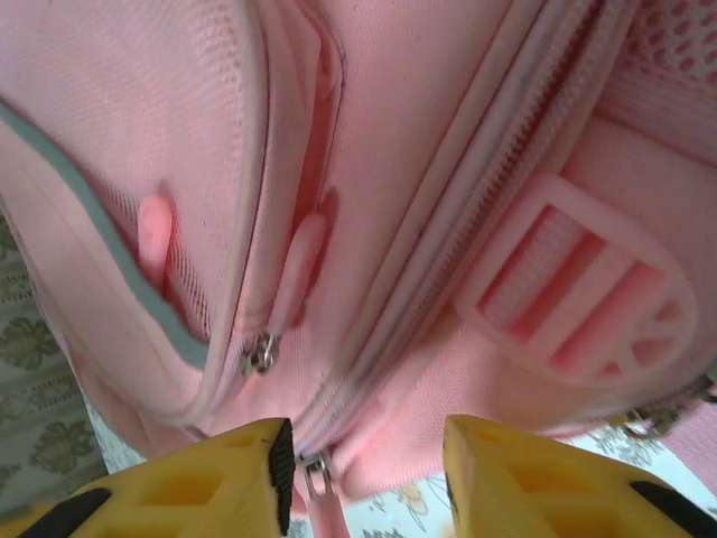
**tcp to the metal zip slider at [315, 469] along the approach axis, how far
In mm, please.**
Along the tool axis, the metal zip slider at [315, 469] sits beyond the tool tip by 17 millimeters.

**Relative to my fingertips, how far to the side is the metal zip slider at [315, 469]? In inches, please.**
The left/right gap between the gripper fingers and the metal zip slider at [315, 469] measures 0.6 inches to the left.

